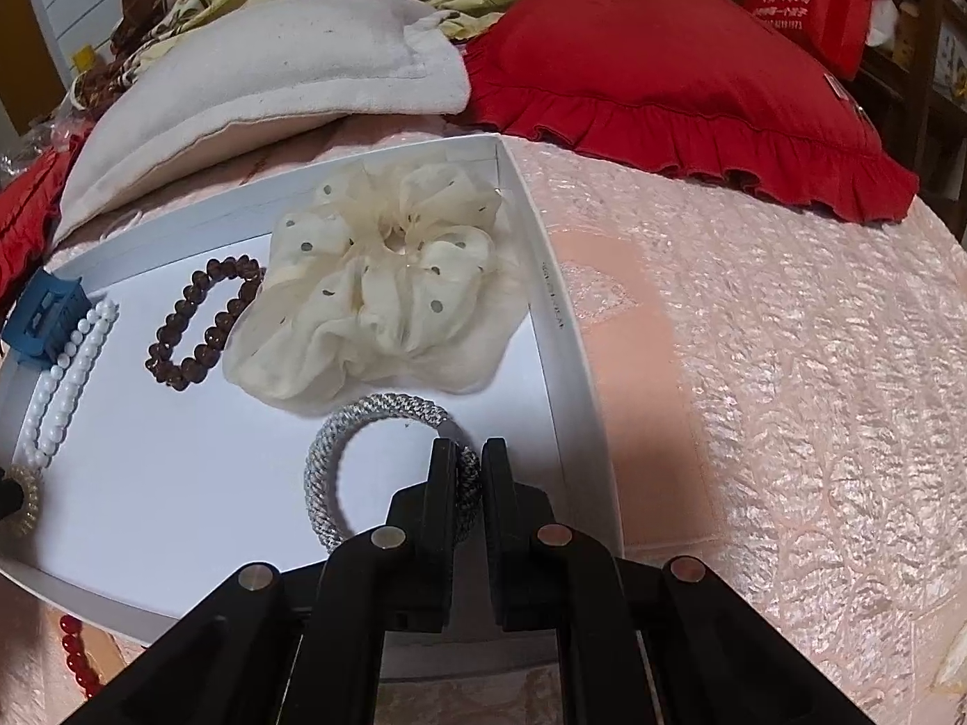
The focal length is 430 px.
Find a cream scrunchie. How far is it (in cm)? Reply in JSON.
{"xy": [394, 275], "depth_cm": 14.2}
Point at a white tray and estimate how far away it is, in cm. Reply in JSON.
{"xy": [167, 488], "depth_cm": 13.9}
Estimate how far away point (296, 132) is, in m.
0.278
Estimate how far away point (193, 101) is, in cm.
23.3
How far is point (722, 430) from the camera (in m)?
0.128
